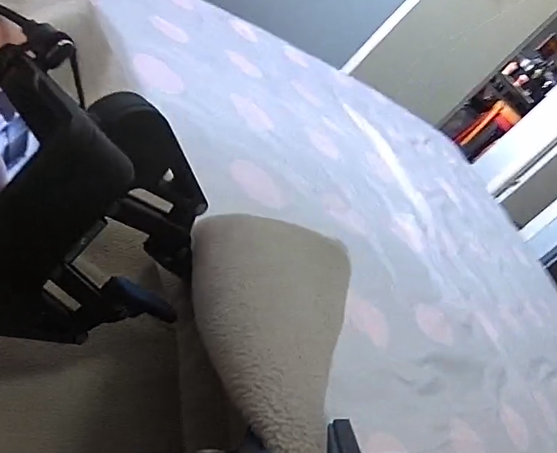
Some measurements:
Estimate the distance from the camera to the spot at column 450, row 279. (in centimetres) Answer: 75.0 cm
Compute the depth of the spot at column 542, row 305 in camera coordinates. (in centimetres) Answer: 101.0 cm
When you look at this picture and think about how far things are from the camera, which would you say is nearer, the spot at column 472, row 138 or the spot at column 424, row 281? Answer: The spot at column 424, row 281
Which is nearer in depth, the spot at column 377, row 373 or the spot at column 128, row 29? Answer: The spot at column 377, row 373
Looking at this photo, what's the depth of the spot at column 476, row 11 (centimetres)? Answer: 213.0 cm
